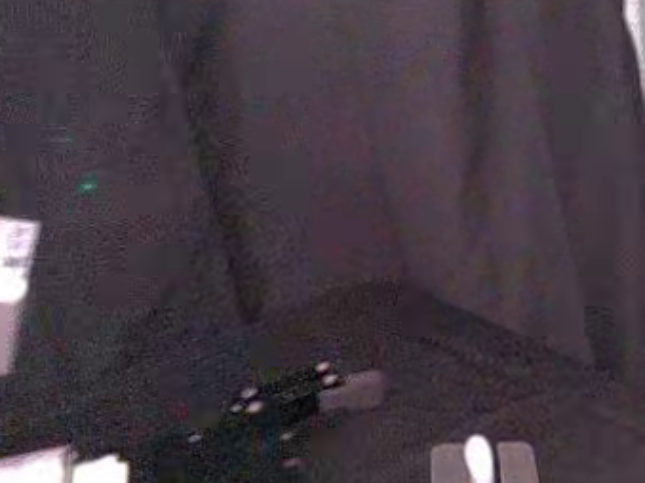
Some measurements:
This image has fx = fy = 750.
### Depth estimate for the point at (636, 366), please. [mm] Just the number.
896

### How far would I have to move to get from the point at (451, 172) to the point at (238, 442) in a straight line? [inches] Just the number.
21.7

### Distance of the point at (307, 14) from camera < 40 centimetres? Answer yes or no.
No

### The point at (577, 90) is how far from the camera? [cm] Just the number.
82.0

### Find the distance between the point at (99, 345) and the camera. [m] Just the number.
0.808

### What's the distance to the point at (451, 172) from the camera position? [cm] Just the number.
86.7

